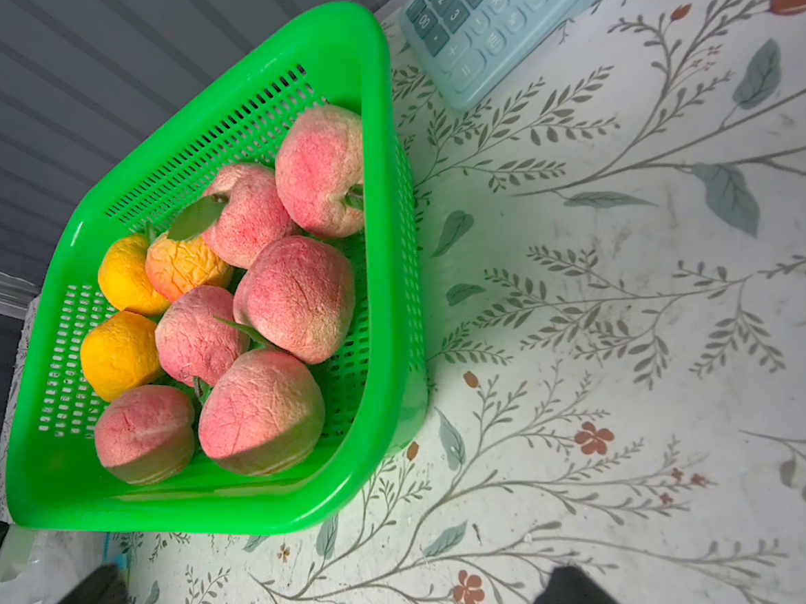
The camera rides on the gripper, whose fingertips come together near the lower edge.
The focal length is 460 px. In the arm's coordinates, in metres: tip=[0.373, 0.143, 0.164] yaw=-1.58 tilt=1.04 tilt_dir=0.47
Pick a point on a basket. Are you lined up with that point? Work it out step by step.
Basket: pixel (202, 512)
Spot straight below the gripper: (555, 566)
Error right in the picture ≈ -0.128 m
Error up in the picture ≈ 0.020 m
Picture right, in the arm's axes = (cos(yaw), sin(yaw)) = (cos(-1.58), sin(-1.58)) = (-0.009, -1.000)
Picture up, in the arm's axes = (-sin(yaw), cos(yaw)) = (1.000, -0.009)
Move = error right * picture right + error up * picture up = -0.128 * (-0.009, -1.000) + 0.020 * (1.000, -0.009) = (0.021, 0.128) m
Goal = tip + move = (0.373, 0.143) + (0.021, 0.128) = (0.394, 0.271) m
Distance to move = sqrt(0.021^2 + 0.128^2) = 0.130 m
Lined up (within 0.02 m)? 0.130 >= 0.02, so no
